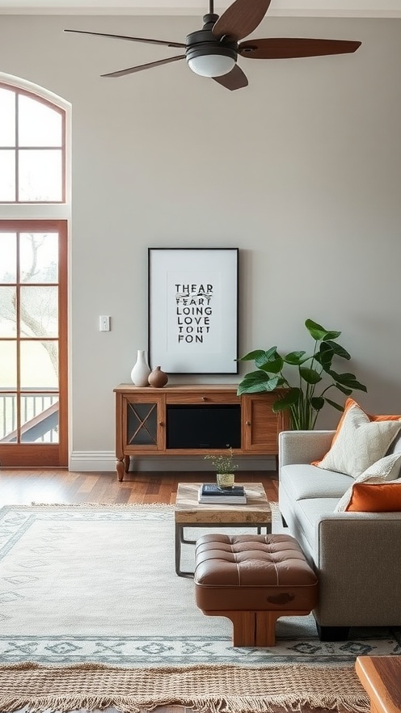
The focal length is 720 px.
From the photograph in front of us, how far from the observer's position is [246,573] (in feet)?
8.97

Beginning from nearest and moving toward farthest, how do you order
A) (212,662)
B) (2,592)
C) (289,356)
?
(212,662) → (2,592) → (289,356)

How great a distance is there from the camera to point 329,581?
9.13ft

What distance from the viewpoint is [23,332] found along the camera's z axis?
606 centimetres

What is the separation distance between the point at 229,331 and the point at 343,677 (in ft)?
12.0

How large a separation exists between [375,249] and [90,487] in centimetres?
301

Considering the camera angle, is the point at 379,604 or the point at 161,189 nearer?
the point at 379,604

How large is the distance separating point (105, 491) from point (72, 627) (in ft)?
7.94

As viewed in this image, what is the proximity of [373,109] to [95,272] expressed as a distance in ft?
8.71

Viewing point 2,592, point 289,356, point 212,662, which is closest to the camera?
point 212,662

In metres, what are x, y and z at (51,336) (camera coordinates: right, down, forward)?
(-1.27, -0.17, 6.08)

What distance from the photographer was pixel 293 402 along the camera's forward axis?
215 inches

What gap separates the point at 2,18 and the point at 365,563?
5.19m

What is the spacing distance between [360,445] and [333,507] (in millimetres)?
609

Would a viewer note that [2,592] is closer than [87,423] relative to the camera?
Yes

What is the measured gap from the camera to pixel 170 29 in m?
5.81

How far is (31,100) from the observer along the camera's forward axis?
6.00 metres

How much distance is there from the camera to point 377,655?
2.74 metres

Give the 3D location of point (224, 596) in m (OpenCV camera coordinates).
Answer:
(0.09, 0.91, 2.72)

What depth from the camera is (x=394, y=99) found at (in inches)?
231

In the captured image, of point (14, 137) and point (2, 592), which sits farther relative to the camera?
point (14, 137)

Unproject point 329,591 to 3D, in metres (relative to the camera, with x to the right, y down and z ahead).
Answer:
(0.50, 0.90, 2.78)

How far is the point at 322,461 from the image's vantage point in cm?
425
